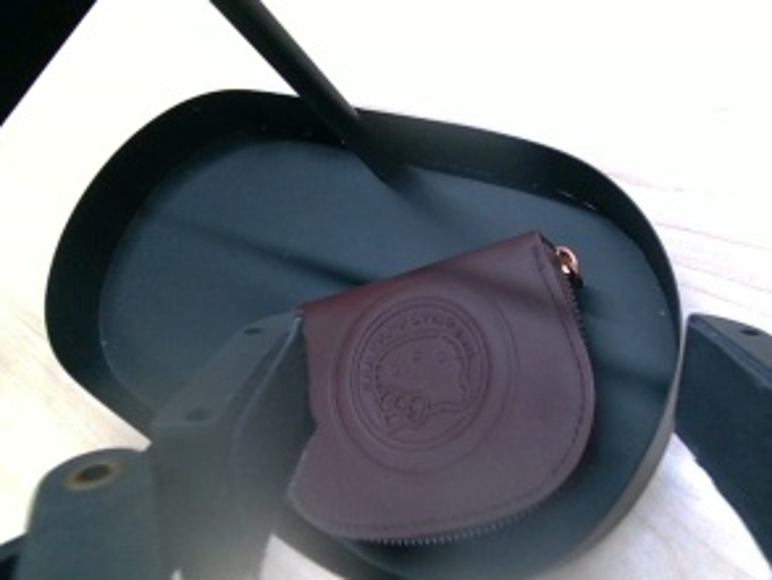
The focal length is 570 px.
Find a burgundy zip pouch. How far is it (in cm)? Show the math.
Pixel: (452, 381)
Opposite edges: (397, 280), (476, 530)
Apparent span = √((476 − 397)² + (530 − 280)²) = 262 px
Actual span ≈ 8.2 cm
Depth = focal length × actual span / apparent span = 570 × 8.2 / 262 = 17.8 cm
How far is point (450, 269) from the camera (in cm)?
18.4
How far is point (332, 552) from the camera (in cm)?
19.4
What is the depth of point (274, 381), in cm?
8.5
